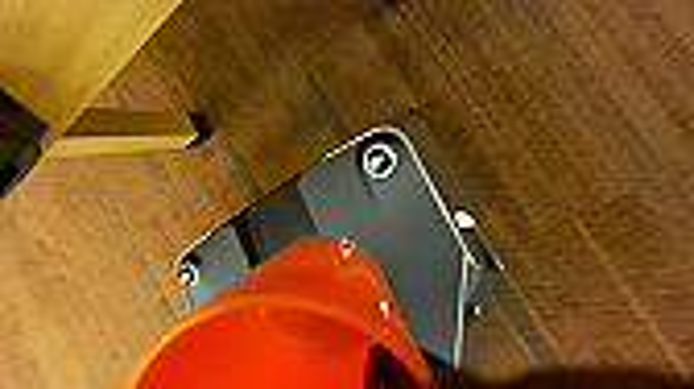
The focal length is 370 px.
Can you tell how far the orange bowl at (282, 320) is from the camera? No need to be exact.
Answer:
Around 164 mm.
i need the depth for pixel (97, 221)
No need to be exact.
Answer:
Around 1385 mm.
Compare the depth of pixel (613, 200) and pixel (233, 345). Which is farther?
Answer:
Pixel (613, 200).
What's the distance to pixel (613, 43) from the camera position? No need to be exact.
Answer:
Around 686 mm.
